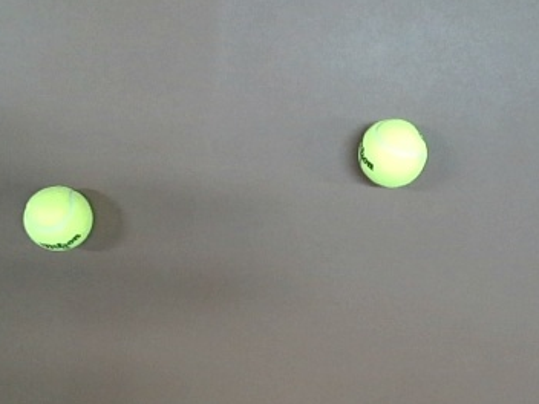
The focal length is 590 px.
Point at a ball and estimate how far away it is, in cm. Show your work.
Location: (394, 146)
Endpoints: (359, 153), (426, 153)
Size in the image = 426 - 359 = 67 px
Real size ≈ 6.6 cm
Depth = focal length * real size / size in the image = 590 * 6.6 / 67 = 58.1 cm
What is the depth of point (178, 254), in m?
0.665
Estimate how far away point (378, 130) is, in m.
0.589
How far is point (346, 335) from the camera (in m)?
0.682
